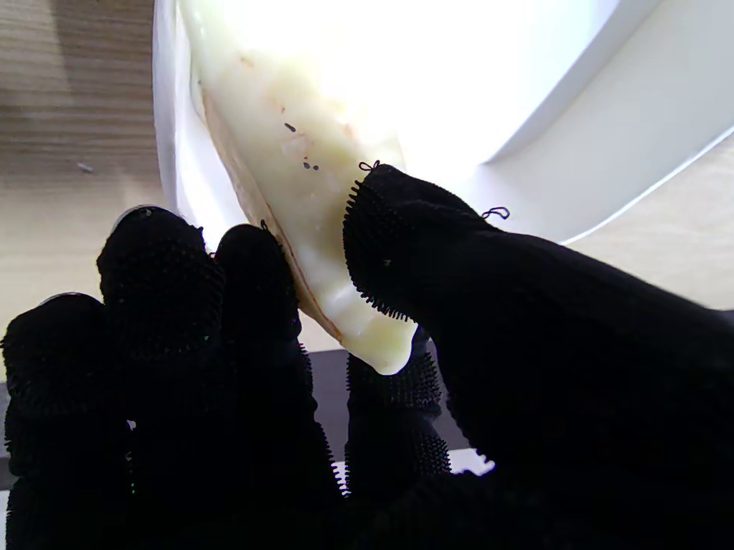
* **deeper of the point at (550, 106) and the point at (571, 25):** The point at (550, 106)
* **sensor-to-point at (657, 54) distance:** 158 mm
* **the point at (48, 458) camera depth:** 79 mm
* **the point at (4, 250)/the point at (440, 65) closer to camera:** The point at (440, 65)
* **the point at (32, 357) z-depth:** 76 mm
* **3D dist the point at (657, 54) to the point at (32, 357):** 208 mm
